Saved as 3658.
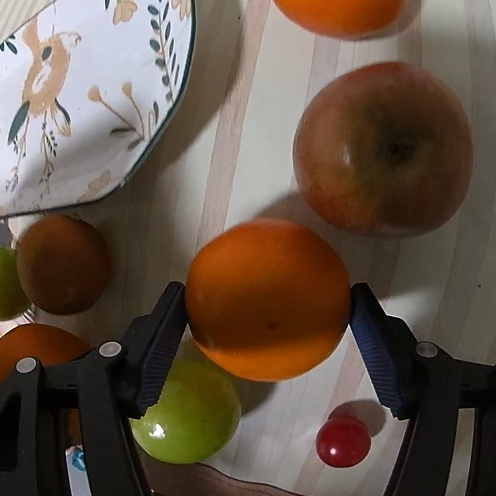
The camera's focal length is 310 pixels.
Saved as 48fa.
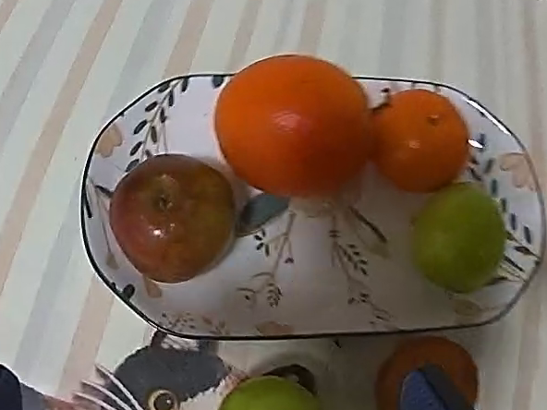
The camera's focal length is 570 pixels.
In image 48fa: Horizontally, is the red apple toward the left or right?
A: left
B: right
A
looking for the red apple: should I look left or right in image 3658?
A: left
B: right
B
